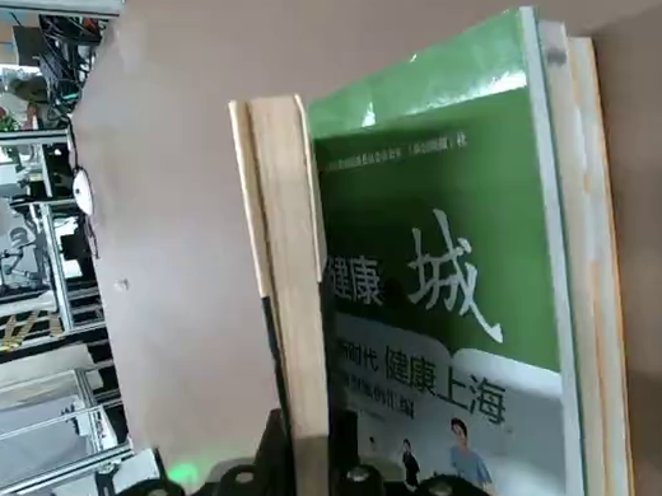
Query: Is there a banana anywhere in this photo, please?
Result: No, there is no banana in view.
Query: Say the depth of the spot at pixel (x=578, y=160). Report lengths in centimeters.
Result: 16.1 centimetres.
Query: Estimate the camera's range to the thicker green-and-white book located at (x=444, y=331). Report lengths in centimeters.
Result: 20.1 centimetres.
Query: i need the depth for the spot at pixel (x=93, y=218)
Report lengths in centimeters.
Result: 157.0 centimetres.
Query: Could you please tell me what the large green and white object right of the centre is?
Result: A book
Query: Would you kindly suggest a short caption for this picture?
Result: Gripper among upright books
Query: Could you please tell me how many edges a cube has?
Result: A cube has twelve edges.
